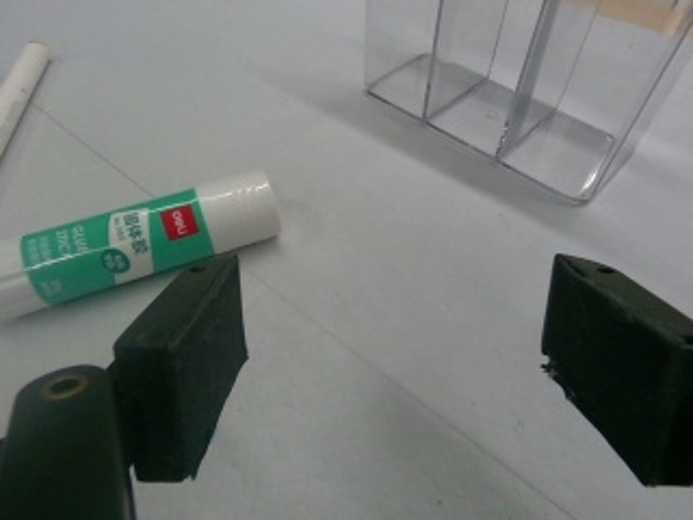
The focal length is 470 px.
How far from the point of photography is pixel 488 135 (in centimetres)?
20.9

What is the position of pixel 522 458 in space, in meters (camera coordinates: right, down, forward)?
(0.051, 0.057, 0.134)

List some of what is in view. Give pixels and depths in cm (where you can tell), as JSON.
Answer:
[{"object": "green-and-white glue stick", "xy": [126, 258], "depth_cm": 15.6}, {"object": "clear divided organizer", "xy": [533, 87]}]

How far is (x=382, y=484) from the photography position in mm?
129

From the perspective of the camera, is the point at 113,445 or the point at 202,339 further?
the point at 202,339

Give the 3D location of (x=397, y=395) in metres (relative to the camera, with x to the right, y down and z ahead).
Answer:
(0.016, 0.042, 0.145)

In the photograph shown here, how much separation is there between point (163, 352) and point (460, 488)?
9.9cm

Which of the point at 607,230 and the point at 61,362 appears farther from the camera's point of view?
the point at 607,230

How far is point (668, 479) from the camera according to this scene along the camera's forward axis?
0.069 meters

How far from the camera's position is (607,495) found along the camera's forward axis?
5.03 inches

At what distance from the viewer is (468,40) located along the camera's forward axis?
188 millimetres

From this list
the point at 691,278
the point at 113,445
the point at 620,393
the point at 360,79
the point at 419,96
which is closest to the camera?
the point at 113,445

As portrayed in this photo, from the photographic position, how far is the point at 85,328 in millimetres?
160

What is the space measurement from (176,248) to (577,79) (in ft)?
0.503

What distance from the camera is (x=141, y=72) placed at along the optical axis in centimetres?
26.2

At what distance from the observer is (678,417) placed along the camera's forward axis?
0.218 feet

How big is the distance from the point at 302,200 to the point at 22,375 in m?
0.115

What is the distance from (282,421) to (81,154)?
0.161 m
